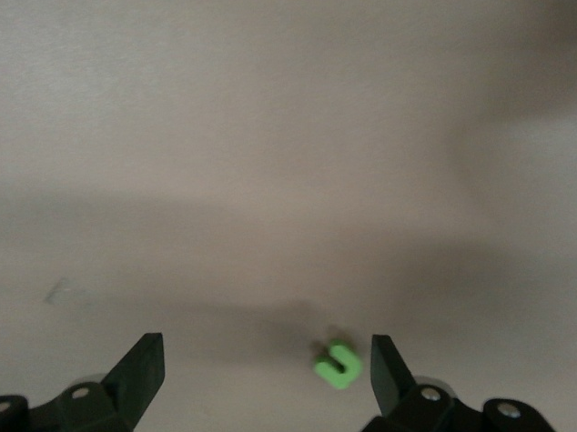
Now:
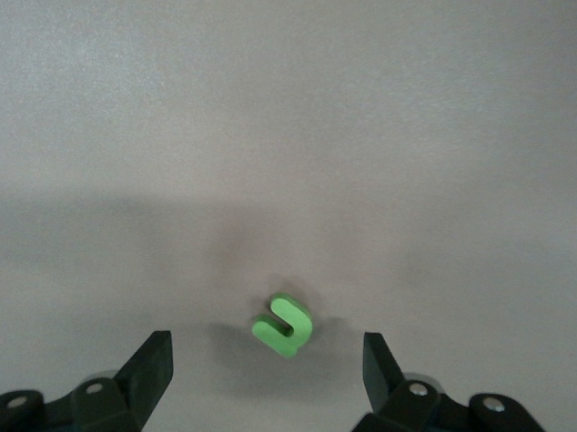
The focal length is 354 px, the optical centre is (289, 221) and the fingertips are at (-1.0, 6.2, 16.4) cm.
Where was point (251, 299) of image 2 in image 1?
[311, 343]
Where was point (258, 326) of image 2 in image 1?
[318, 366]
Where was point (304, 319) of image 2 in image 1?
[356, 360]
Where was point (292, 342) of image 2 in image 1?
[346, 377]
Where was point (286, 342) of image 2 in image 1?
[340, 377]
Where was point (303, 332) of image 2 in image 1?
[355, 370]
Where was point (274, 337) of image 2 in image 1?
[331, 374]
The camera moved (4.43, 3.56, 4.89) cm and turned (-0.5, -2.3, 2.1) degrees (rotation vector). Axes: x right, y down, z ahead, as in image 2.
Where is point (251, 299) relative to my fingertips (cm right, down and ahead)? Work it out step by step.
Same point in image 1: (311, 343)
Lens distortion: small
With the camera's turn undone = (311, 343) rotated by (0.5, 2.3, -2.1) degrees = (330, 339)
Disparity in x = 330 − 251 = 79 px
Pixels from centre = 330 − 289 = 41 px
Depth = (focal length × move right − pixels from centre × move ahead) / disparity = (354 × 4.43 − 41 × 4.89) / 79 = (1568.22 − 200.49) / 79 = 1367.73 / 79 = 17.3 cm
Right of the camera = (x − centre x) × depth / focal length = (251 − 289) × 17.3 / 354 = -1.9 cm
Down from the camera = (y − centre y) × depth / focal length = (299 − 221) × 17.3 / 354 = 3.8 cm
From the fingertips = (right, down, depth) − fingertips = (-1.9, 3.8, 17.3) − (-1.0, 6.2, 16.4) = (-0.9, -2.4, 0.9) cm
Between the fingers? no
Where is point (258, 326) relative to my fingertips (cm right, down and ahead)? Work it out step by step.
Same point in image 1: (318, 366)
Lens distortion: small
With the camera's turn undone = (318, 366) rotated by (0.5, 2.3, -2.1) degrees = (337, 362)
Disparity in x = 337 − 258 = 79 px
Pixels from centre = 337 − 289 = 48 px
Depth = (focal length × move right − pixels from centre × move ahead) / disparity = (354 × 4.43 − 48 × 4.89) / 79 = (1568.22 − 234.72) / 79 = 1333.5 / 79 = 16.9 cm
Right of the camera = (x − centre x) × depth / focal length = (258 − 289) × 16.9 / 354 = -1.5 cm
Down from the camera = (y − centre y) × depth / focal length = (326 − 221) × 16.9 / 354 = 5.0 cm
From the fingertips = (right, down, depth) − fingertips = (-1.5, 5.0, 16.9) − (-1.0, 6.2, 16.4) = (-0.5, -1.2, 0.5) cm
Between the fingers? maybe
